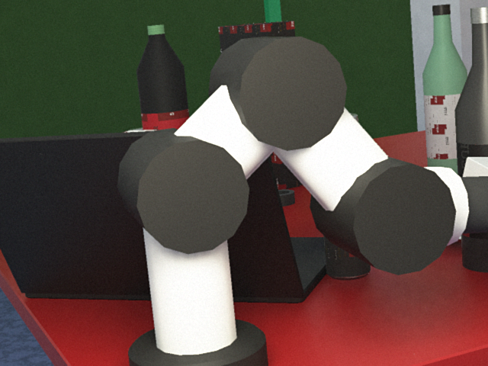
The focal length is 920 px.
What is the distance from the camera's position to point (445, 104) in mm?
1562

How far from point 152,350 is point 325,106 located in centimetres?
26.3

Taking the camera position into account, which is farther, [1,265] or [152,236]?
[1,265]

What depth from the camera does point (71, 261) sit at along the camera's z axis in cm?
107.1

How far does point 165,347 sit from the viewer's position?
0.804 meters

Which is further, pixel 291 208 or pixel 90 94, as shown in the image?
pixel 90 94

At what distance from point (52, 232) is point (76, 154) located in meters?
0.126

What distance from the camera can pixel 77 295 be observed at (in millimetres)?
1105

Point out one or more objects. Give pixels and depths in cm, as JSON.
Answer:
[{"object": "bottle", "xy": [442, 92], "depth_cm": 156.0}]

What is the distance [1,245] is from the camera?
3.561 ft

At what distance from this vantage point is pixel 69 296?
43.64 inches

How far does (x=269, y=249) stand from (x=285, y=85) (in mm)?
263

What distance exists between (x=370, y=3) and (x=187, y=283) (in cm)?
364.4

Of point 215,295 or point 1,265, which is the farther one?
point 1,265

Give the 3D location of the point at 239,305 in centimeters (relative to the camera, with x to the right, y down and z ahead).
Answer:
(-0.6, 13.7, 102.8)

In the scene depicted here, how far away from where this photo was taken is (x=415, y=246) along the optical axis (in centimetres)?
78.1

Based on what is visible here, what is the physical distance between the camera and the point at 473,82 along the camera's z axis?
1.039 metres

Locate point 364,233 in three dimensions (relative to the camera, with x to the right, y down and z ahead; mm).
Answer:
(101, 42, 766)
